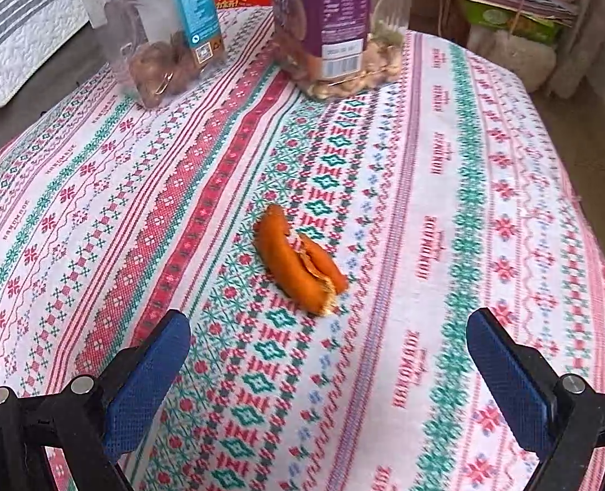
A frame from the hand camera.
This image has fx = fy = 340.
**Tell me the distance from the camera to the surface at column 391, row 5. I need it in millimetres. No need to be exact. Number only.**
196

**distance camera the surface at column 171, row 359
I need it in millimetres. No need to be exact. Number only.**
100

**Find the depth of the surface at column 147, row 321. I need it in millimetres. No need to be exact. Number only.**
175

**Tell me the distance from the viewpoint to the surface at column 485, row 236. I need it in millimetres. No need to be exact. Number only.**
184

